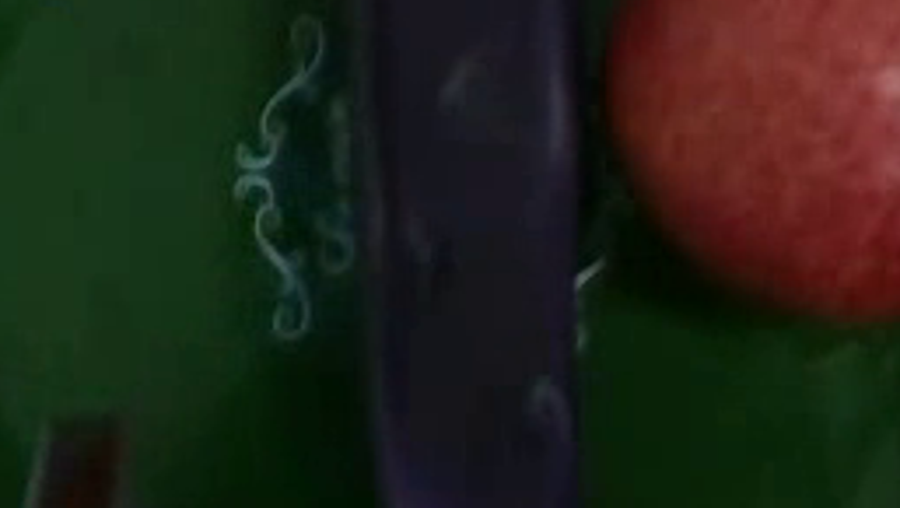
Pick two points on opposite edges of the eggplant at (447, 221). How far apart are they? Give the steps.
Real span ~ 3.1 cm
Edges: (358, 225), (575, 217)
Apparent span = sqrt((575 - 358)**2 + (225 - 217)**2) = 217 px
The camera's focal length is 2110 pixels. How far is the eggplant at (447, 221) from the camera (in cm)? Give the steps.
Depth = focal length * real span / apparent span = 2110 * 3.1 / 217 = 30.1 cm
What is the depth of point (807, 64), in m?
0.30
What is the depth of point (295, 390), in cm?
33.9
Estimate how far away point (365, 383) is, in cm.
30.7
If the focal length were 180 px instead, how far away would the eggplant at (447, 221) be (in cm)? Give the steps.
Depth = focal length * real span / apparent span = 180 * 3.1 / 217 = 2.6 cm
